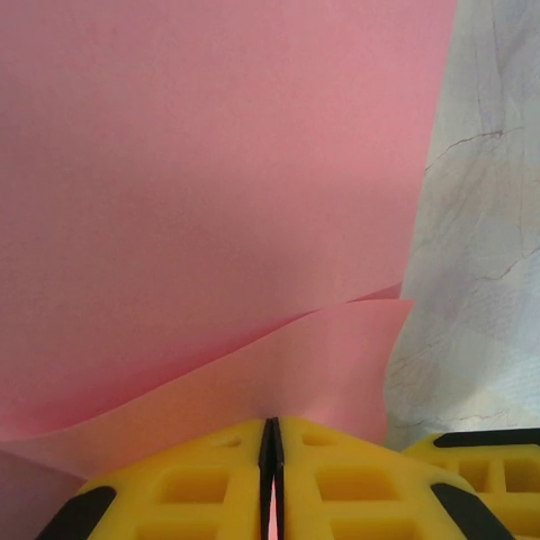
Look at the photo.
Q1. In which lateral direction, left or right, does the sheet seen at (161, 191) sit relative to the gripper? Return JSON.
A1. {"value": "left"}

